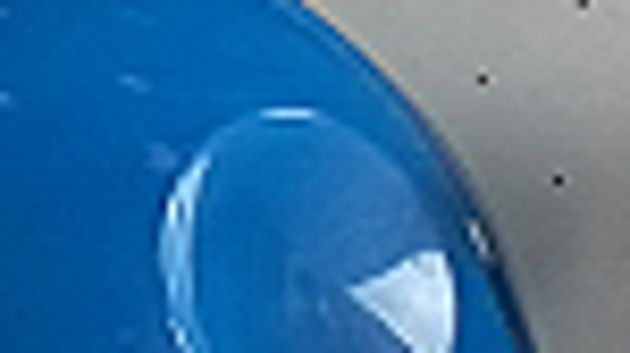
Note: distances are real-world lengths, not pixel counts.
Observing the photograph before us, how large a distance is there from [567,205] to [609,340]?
0.027 metres

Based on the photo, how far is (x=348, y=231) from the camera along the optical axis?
0.553ft

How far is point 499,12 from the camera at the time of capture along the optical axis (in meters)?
0.150

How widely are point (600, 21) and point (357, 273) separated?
0.238ft

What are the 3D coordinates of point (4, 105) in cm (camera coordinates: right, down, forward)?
(-7.0, -1.6, 16.9)

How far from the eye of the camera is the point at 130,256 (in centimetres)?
19.6

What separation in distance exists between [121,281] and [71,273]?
1.3cm

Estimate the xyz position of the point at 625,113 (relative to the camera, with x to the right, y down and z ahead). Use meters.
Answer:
(0.057, -0.012, 0.140)

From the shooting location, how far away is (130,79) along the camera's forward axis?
169mm

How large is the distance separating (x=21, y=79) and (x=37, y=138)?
0.055ft

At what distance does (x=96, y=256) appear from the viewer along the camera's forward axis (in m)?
0.194

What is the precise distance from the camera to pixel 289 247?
0.585 ft

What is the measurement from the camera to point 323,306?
17.6cm

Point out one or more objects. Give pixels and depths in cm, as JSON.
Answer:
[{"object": "blue bowl", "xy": [214, 256], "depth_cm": 19.1}]

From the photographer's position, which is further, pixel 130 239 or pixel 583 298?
pixel 130 239

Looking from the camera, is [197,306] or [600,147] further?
[197,306]

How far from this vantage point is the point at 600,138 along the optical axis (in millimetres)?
144
